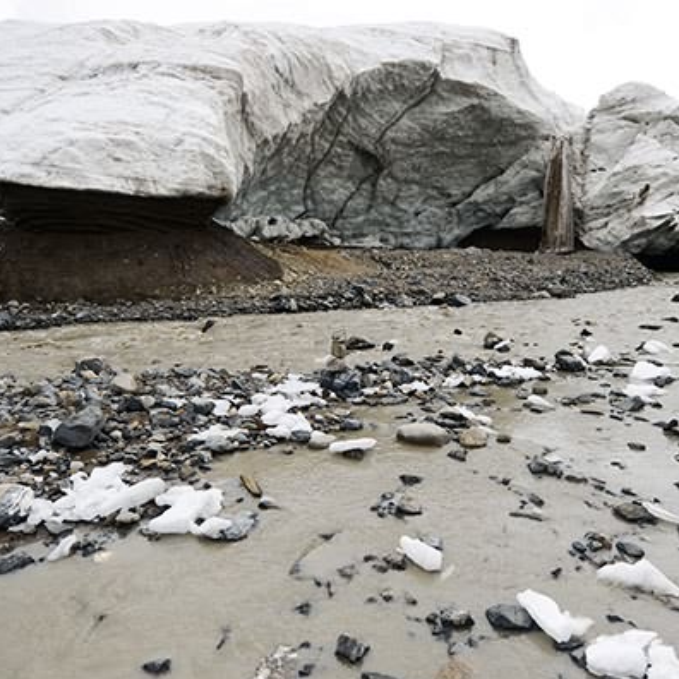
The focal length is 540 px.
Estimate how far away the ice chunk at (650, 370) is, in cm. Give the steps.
Opposite edges: (630, 369), (671, 375)
Physical span ≈ 38.1 cm
Span in the image = sqrt((671 - 630)^2 + (375 - 369)^2) = 41 px
Distance from the camera = focal length * physical span / span in the image = 540 * 38.1 / 41 = 501.8 cm
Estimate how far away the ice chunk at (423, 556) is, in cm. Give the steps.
Opposite edges: (398, 543), (443, 566)
Physical span ≈ 20.8 cm
Span in the image = sqrt((443 - 398)^2 + (566 - 543)^2) = 51 px
Distance from the camera = focal length * physical span / span in the image = 540 * 20.8 / 51 = 220.2 cm
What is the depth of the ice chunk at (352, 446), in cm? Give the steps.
Opposite edges: (327, 449), (376, 444)
Physical span ≈ 30.6 cm
Span in the image = sqrt((376 - 327)^2 + (449 - 444)^2) = 49 px
Distance from the camera = focal length * physical span / span in the image = 540 * 30.6 / 49 = 337.2 cm
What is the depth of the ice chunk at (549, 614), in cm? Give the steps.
Opposite edges: (515, 595), (587, 634)
Physical span ≈ 27.8 cm
Span in the image = sqrt((587 - 515)^2 + (634 - 595)^2) = 82 px
Distance from the camera = focal length * physical span / span in the image = 540 * 27.8 / 82 = 183.1 cm
